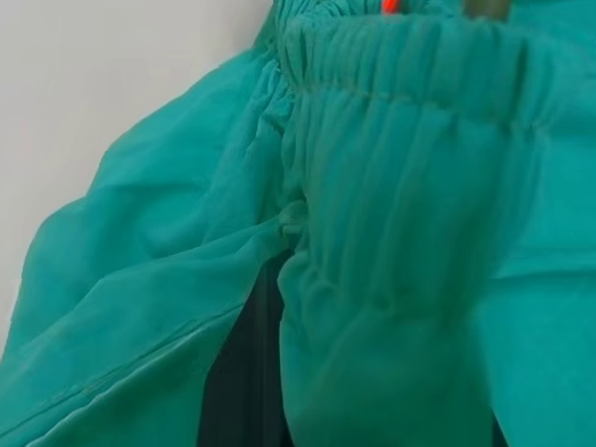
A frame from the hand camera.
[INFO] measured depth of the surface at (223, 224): 5 in
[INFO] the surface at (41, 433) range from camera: 4 in
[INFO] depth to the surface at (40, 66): 10 in
